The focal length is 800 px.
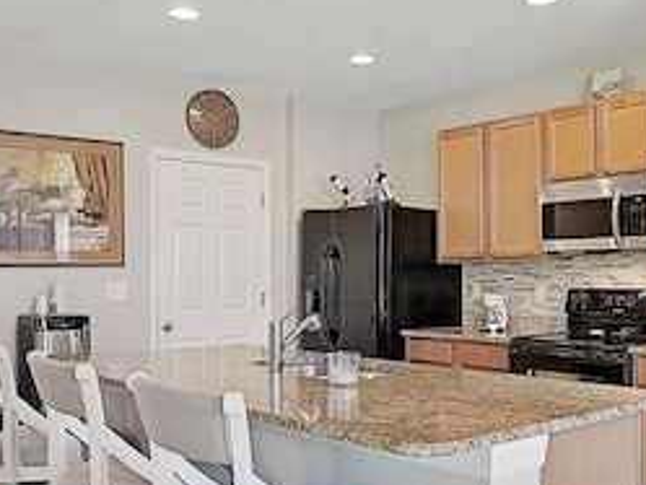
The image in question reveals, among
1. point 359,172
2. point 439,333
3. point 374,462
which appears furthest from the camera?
point 359,172

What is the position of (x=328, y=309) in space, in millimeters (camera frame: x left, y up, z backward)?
(-53, -483, -5595)

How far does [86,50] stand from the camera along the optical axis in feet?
15.7

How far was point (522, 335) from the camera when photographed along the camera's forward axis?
4.81 meters

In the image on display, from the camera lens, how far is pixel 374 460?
6.54 feet

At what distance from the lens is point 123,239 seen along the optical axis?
16.7ft

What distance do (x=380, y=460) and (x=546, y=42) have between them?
319 centimetres

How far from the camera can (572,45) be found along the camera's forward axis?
4502 millimetres

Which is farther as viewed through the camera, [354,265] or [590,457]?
[354,265]

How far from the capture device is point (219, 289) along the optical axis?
553cm

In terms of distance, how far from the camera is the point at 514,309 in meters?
5.28

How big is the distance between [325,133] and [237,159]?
81cm

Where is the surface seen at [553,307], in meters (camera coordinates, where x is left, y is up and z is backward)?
(-1.50, -0.42, -5.02)

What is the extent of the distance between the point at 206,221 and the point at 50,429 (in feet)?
10.1

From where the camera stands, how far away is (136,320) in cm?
513

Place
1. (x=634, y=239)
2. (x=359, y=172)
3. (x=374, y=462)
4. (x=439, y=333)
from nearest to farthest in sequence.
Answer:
(x=374, y=462), (x=634, y=239), (x=439, y=333), (x=359, y=172)

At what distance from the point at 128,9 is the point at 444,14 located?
5.09ft

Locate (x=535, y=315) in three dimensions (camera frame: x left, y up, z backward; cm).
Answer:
(-141, -48, -513)

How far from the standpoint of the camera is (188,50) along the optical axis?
4.75m

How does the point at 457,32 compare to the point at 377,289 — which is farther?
the point at 377,289

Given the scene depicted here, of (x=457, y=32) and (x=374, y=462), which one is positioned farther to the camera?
(x=457, y=32)

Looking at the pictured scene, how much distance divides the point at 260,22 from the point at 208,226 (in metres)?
1.73

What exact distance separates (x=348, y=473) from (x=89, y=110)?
11.7 ft
